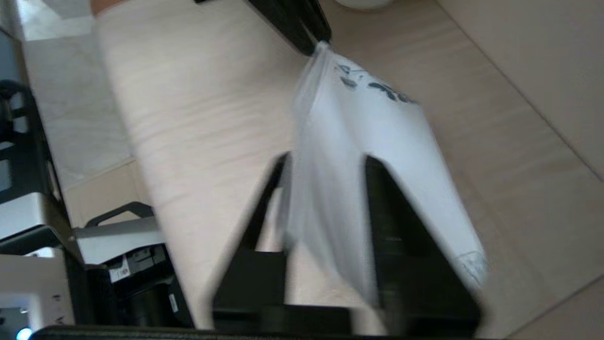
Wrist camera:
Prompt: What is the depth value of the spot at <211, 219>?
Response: around 25.3 cm

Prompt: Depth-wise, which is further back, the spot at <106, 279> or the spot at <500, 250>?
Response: the spot at <106, 279>

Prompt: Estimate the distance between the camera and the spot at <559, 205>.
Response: around 24.1 cm

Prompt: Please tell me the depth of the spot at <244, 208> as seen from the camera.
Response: around 25.6 cm

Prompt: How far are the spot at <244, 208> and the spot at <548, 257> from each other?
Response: around 23.8 cm

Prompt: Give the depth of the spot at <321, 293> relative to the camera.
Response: around 22.8 cm

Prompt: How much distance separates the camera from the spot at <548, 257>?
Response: around 22.4 cm

